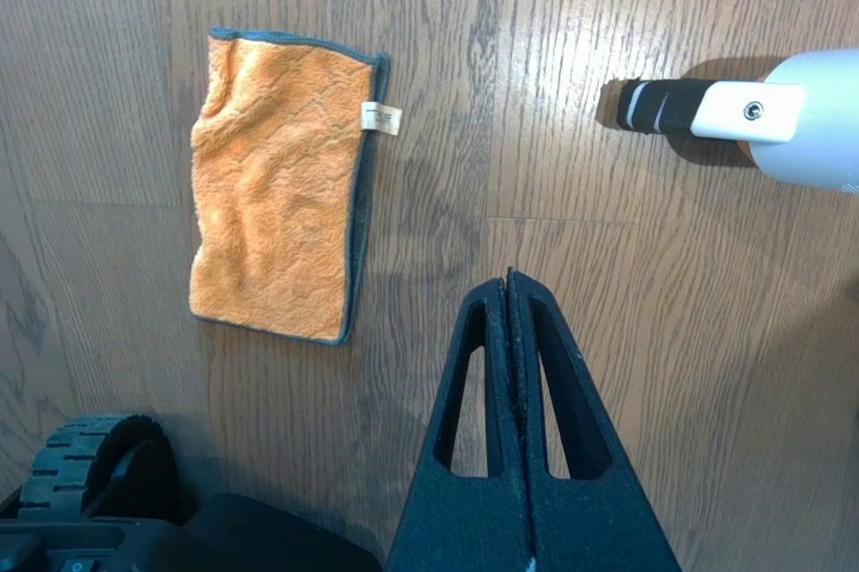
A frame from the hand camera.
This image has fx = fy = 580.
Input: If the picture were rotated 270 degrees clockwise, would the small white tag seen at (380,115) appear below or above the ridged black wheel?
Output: above
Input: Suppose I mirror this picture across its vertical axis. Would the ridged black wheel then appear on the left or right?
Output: right
